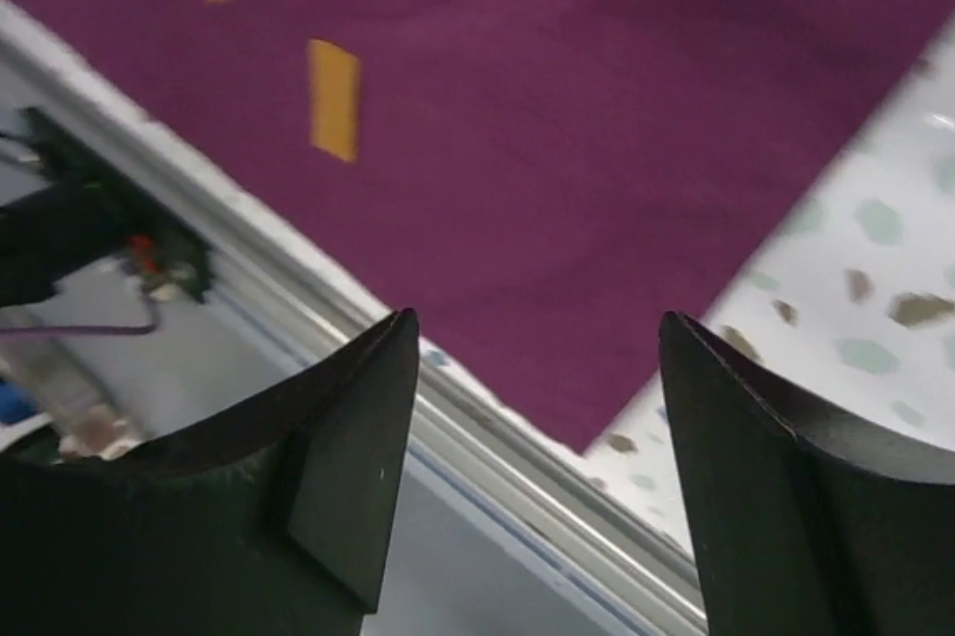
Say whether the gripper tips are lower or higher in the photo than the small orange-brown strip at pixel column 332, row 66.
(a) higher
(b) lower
(b)
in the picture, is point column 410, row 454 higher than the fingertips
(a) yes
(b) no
(b)
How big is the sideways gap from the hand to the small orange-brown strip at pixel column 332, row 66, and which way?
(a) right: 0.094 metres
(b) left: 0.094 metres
(b)
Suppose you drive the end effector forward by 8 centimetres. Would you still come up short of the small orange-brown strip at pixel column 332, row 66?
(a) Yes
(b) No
(a)
